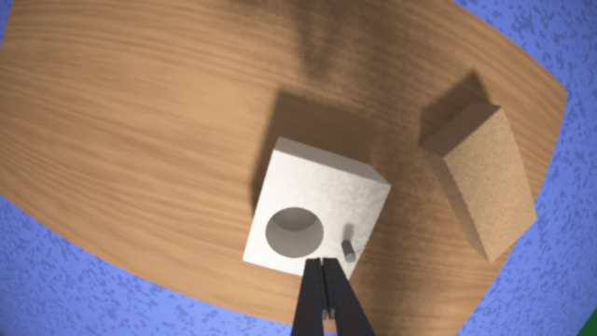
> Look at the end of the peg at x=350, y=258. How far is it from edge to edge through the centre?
approx. 0.6 cm
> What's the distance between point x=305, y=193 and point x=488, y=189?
approx. 13.1 cm
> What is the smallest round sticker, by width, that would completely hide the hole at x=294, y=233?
approx. 3.4 cm
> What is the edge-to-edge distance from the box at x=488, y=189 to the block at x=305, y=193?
approx. 4.1 cm
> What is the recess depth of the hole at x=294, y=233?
approx. 3.5 cm
